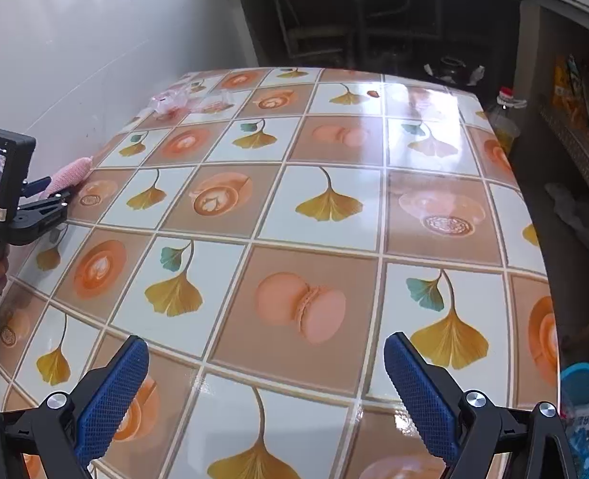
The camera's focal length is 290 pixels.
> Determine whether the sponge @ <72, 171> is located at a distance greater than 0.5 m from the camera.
no
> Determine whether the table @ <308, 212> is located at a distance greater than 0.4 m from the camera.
no
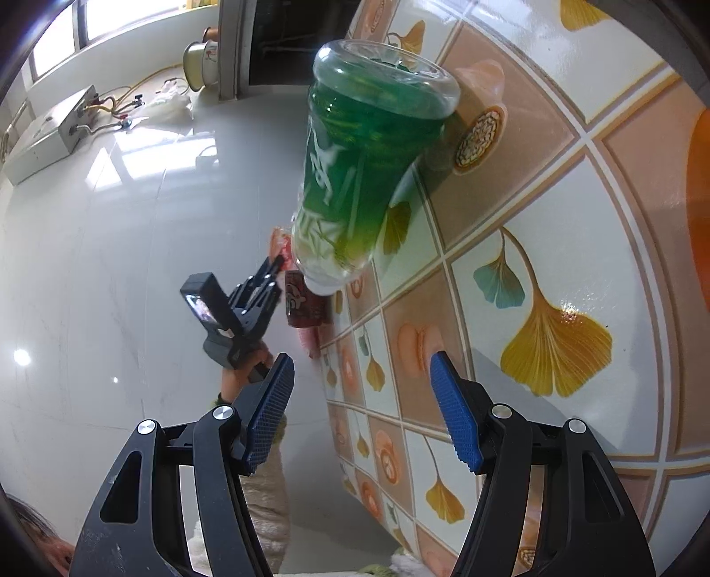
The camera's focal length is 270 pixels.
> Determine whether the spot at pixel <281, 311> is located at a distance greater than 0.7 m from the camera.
no
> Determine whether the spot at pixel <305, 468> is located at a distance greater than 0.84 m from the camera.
no
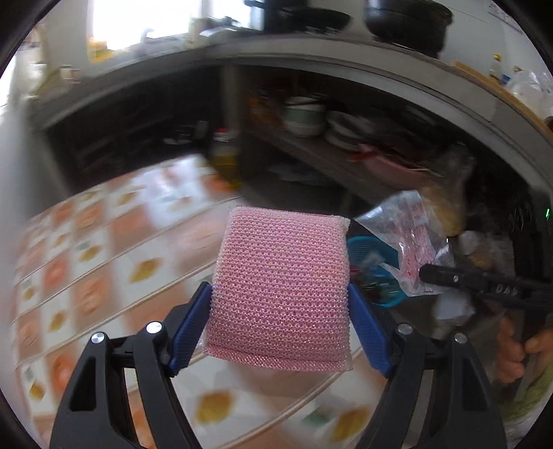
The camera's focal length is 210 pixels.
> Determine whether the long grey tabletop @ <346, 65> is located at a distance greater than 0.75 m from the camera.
no
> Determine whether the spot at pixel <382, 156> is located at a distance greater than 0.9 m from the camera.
no
